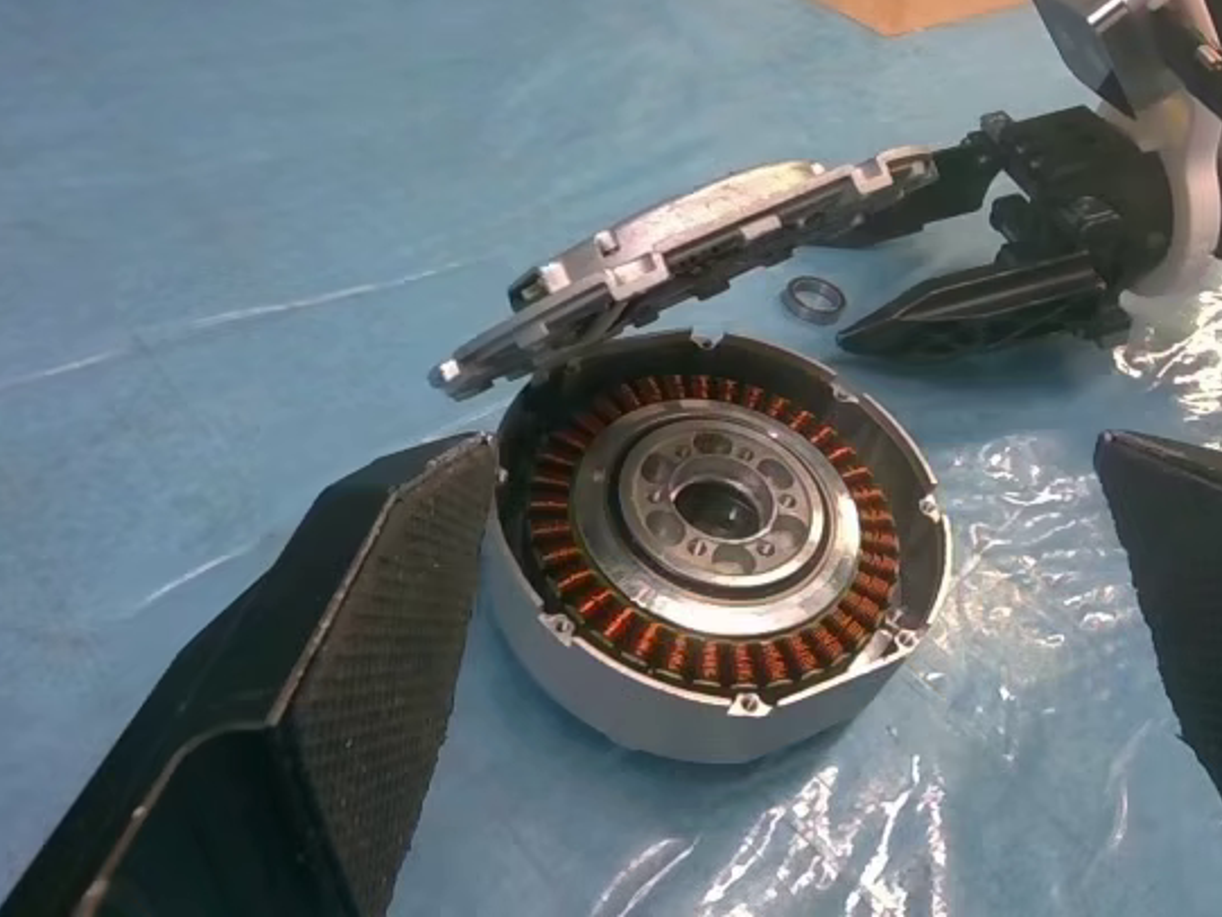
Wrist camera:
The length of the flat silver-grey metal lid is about 93 millimeters.
